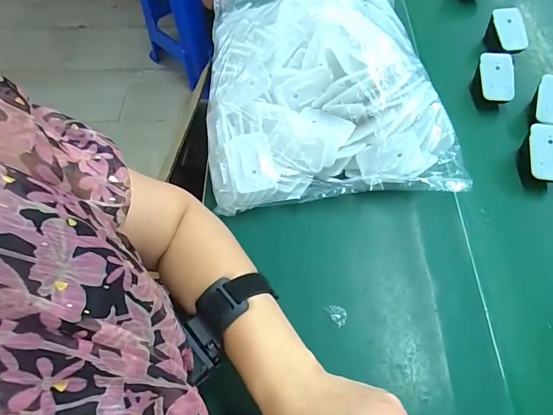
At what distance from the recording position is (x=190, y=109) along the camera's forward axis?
139.7 cm

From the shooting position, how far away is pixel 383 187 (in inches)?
16.58

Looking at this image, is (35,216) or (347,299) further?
(347,299)

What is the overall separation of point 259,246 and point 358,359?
15.3cm

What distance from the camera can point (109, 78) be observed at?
1635 mm

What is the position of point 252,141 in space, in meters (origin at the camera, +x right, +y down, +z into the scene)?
(-0.026, -0.075, 0.437)

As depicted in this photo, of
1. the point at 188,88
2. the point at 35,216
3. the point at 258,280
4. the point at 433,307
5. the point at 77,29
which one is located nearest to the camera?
the point at 35,216

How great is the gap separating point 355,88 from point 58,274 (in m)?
0.33

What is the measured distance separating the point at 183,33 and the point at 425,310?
1.26 meters

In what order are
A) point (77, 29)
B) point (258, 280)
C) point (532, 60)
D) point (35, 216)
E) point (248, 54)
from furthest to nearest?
point (77, 29) > point (532, 60) > point (248, 54) > point (258, 280) > point (35, 216)

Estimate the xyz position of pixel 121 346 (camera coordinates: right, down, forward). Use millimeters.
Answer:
(-77, 69, 195)

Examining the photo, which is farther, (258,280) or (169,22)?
(169,22)

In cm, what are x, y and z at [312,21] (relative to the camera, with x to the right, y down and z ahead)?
(4.3, -21.5, 44.5)

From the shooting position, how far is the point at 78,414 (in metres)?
0.18

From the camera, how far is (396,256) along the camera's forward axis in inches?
15.66

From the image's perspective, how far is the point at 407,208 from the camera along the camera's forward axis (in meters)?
0.41

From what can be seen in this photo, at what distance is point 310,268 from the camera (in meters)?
0.40

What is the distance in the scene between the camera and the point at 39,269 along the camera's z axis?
187mm

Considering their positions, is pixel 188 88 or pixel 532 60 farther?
pixel 188 88

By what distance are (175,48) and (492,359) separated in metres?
1.39

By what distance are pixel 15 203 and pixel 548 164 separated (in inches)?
19.14

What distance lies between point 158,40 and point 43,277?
1482 millimetres

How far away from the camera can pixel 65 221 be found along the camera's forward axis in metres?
0.20
